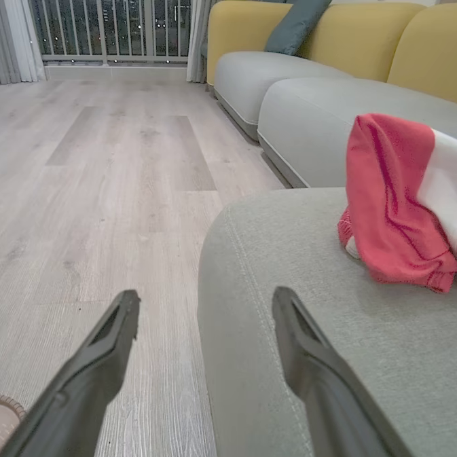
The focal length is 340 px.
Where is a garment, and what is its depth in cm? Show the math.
Position in the image: (434, 225)
Opposite edges: (431, 289), (450, 136)
Apparent size = sqrt((450 - 431)^2 + (289 - 136)^2) = 154 px
True size: about 12.8 cm
Distance = focal length * true size / apparent size = 340 * 12.8 / 154 = 28.3 cm
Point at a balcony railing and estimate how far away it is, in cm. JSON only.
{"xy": [104, 31], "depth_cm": 382.7}
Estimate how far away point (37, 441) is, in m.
0.064
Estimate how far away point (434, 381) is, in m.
0.232
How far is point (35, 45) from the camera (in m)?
3.437
